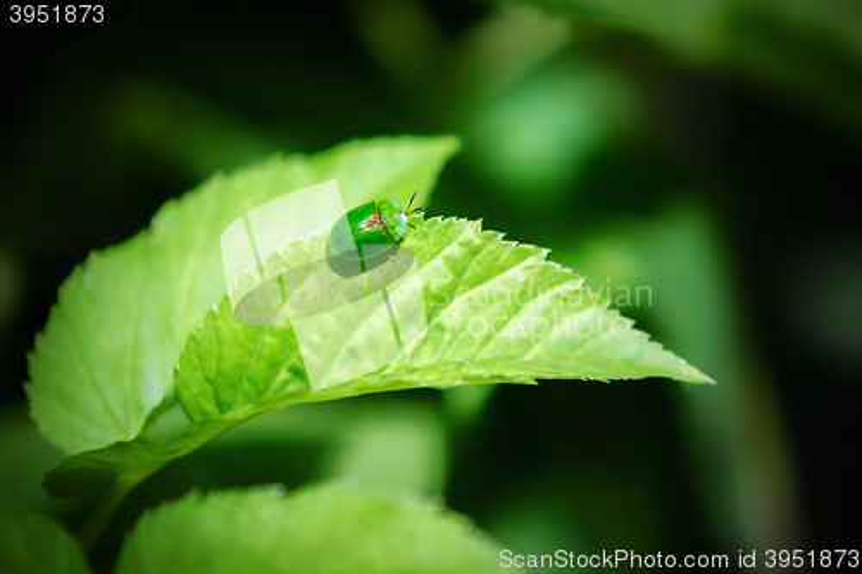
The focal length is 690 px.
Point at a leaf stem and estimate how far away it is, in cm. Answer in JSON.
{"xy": [107, 509], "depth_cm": 6.4}
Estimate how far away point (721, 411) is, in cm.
9.8
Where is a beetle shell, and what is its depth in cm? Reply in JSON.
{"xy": [368, 230], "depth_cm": 7.2}
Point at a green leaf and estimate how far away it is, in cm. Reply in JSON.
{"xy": [443, 357], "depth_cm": 6.1}
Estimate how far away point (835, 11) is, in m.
0.101
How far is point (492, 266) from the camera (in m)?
0.063
